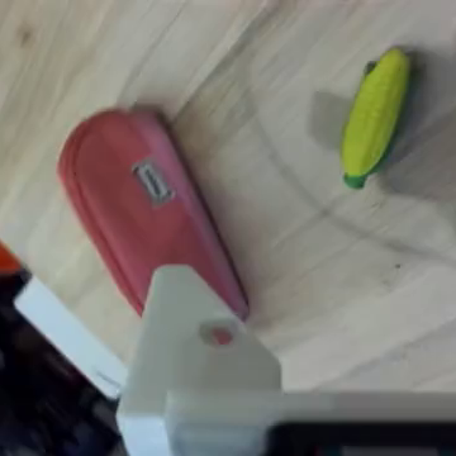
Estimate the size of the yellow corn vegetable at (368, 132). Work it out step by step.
Actual size: about 9.4 cm
Edge pixels: (350, 187), (397, 48)
Apparent size = sqrt((397 - 350)^2 + (187 - 48)^2) = 147 px
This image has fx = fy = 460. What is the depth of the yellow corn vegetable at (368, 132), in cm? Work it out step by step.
Depth = focal length * actual size / apparent size = 460 * 9.4 / 147 = 29.4 cm
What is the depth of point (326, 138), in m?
0.357
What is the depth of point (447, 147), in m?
0.324
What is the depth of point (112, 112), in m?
0.376
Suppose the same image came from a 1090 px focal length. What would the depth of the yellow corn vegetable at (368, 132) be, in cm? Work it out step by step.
Depth = focal length * actual size / apparent size = 1090 * 9.4 / 147 = 69.7 cm
